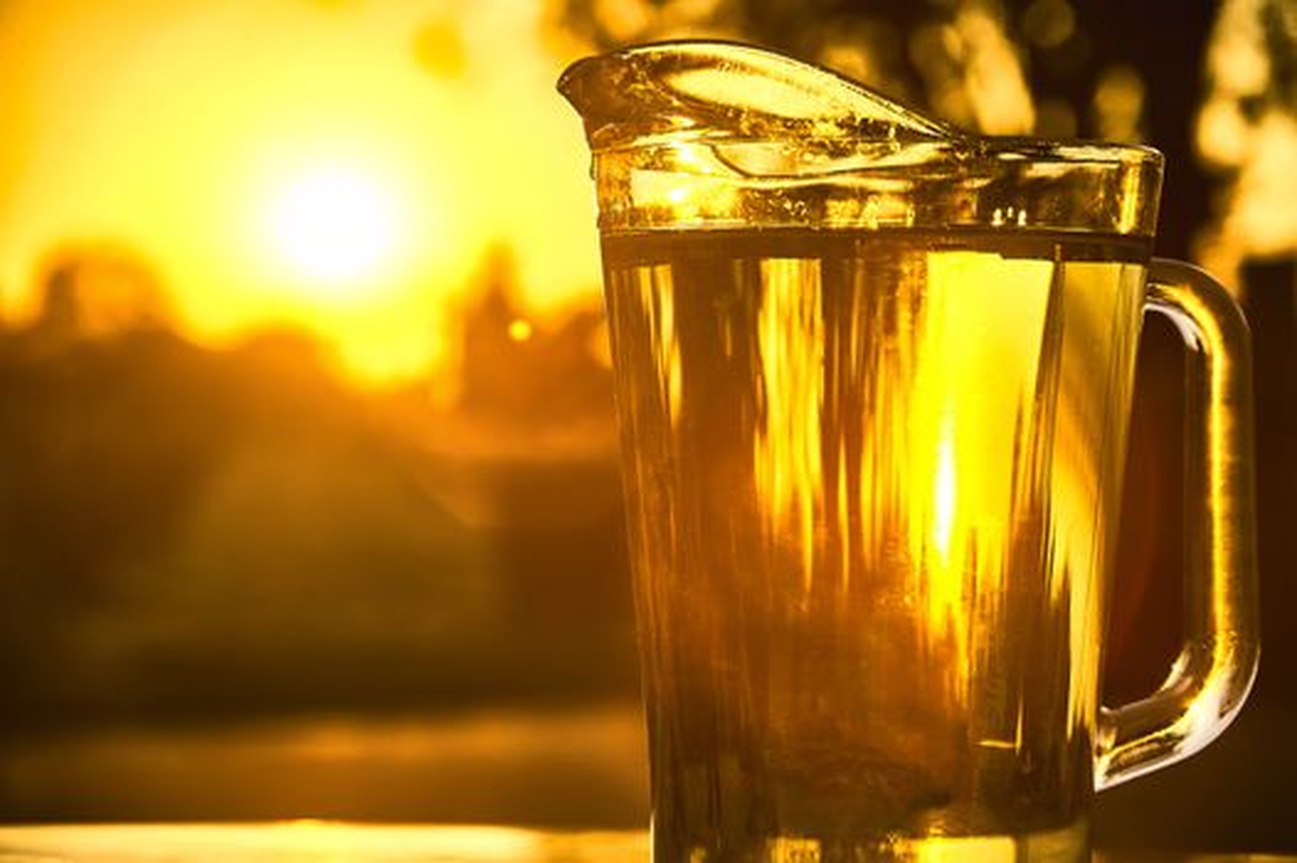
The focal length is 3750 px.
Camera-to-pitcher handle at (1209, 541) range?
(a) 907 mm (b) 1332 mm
(a) 907 mm
